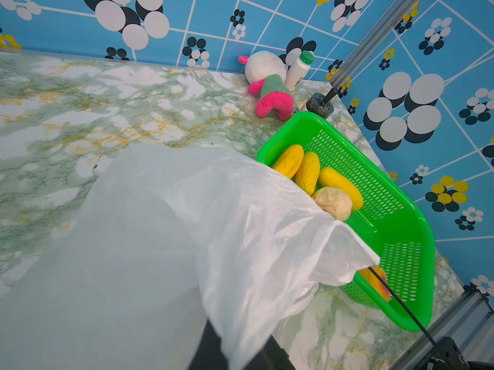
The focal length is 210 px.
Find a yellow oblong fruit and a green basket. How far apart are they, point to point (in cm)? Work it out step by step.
Yellow oblong fruit: at (331, 179), depth: about 47.0 cm
Green basket: at (391, 225), depth: about 48.4 cm
Difference in the image plane: about 17.8 cm
Depth difference = 48.4 - 47.0 = 1.4 cm
Total distance = sqrt(difference in the image plane^2 + depth difference^2) = sqrt(17.8^2 + 1.4^2) = 17.9 cm
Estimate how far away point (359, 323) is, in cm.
38.3
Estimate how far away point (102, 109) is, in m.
0.40
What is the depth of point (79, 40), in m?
0.44
